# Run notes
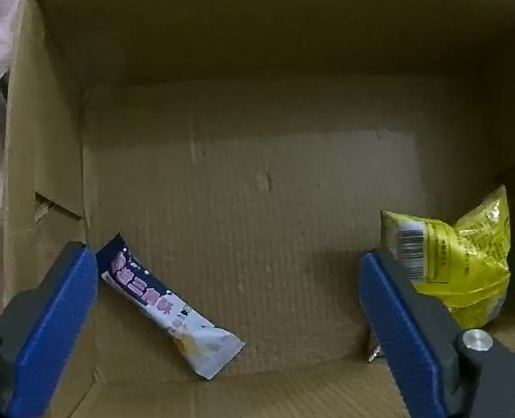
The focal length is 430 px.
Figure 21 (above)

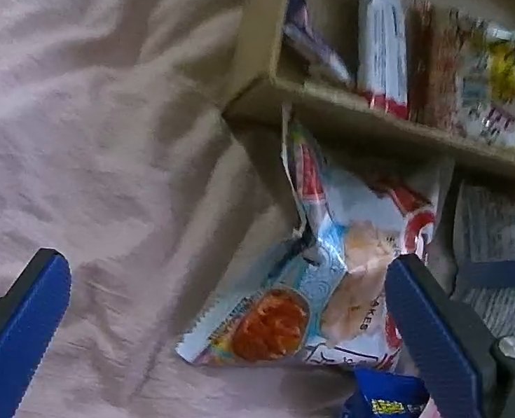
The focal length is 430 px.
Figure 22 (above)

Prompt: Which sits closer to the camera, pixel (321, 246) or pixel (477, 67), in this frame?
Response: pixel (321, 246)

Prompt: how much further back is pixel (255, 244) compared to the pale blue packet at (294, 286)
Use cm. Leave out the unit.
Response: 5.1

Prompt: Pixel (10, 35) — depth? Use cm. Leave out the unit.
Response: 19.0

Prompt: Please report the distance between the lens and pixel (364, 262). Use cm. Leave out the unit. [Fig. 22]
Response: 15.6

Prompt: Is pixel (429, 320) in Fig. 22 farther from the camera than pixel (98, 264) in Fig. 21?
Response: no

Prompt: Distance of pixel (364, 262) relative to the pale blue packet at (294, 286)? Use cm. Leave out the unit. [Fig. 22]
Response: 2.7

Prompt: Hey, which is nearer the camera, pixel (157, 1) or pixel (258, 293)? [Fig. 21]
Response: pixel (157, 1)

